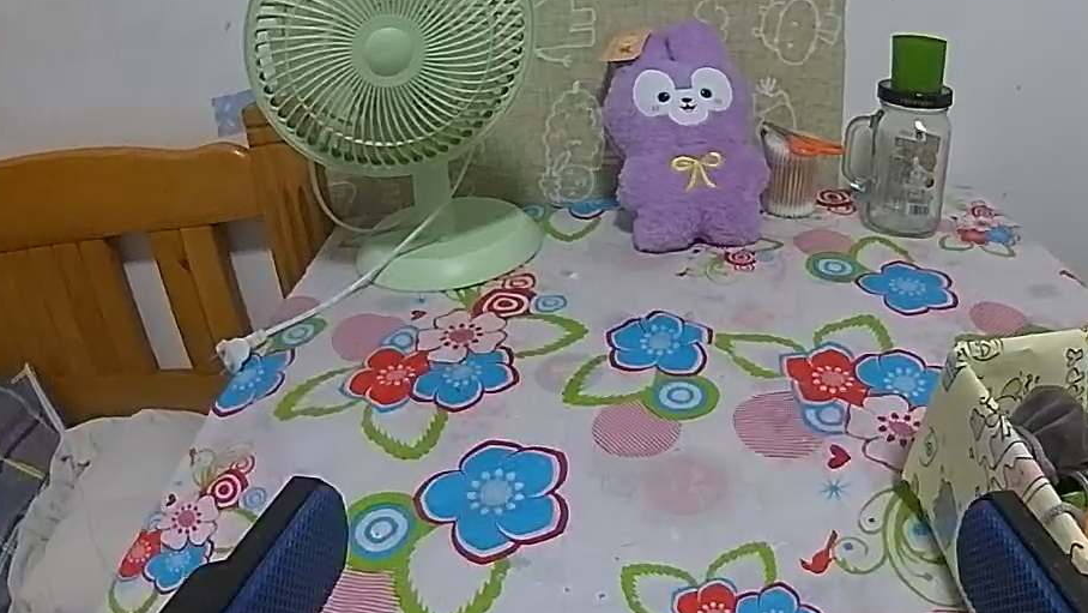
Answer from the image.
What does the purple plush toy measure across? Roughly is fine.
125 mm

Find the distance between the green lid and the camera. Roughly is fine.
616 mm

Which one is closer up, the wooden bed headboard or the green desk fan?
the green desk fan

